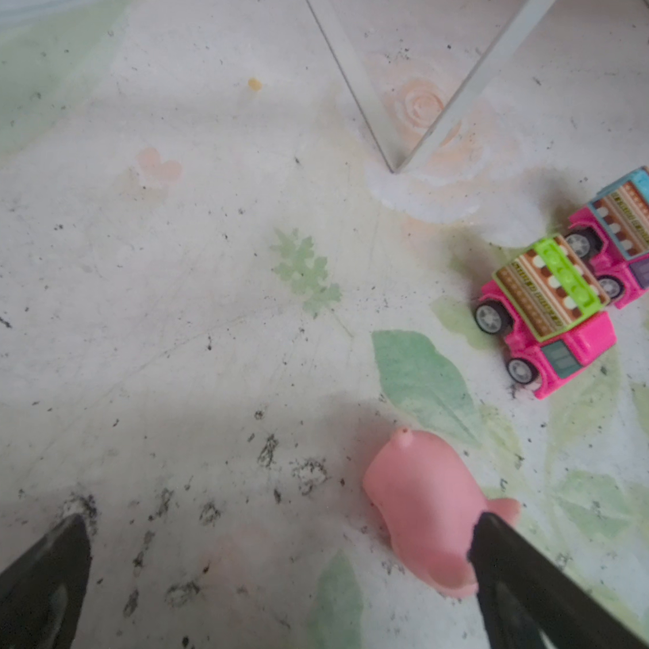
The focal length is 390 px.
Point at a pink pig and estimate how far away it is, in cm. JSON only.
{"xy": [421, 487], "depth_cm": 10.9}
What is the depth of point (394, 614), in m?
0.12
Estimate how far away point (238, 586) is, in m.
0.11
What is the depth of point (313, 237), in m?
0.15
